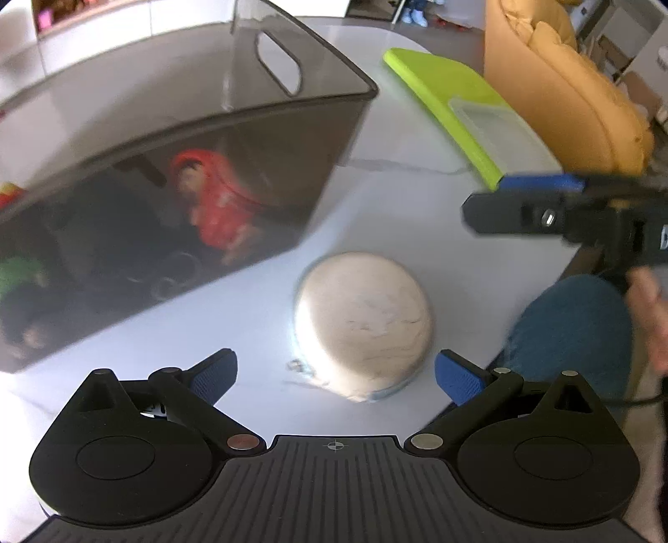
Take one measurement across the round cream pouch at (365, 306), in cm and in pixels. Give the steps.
Actual size ≈ 8.9 cm
Endpoints: (352, 400), (373, 254)
Size in the image = √((373 − 352)² + (400 − 254)²) = 148 px
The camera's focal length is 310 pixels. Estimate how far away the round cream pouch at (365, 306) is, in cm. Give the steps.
Distance from the camera = focal length × actual size / size in the image = 310 × 8.9 / 148 = 18.6 cm
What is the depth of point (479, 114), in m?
0.355
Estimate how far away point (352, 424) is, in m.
0.174
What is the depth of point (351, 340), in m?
0.167
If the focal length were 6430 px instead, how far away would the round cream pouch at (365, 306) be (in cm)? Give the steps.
Distance from the camera = focal length × actual size / size in the image = 6430 × 8.9 / 148 = 386.7 cm
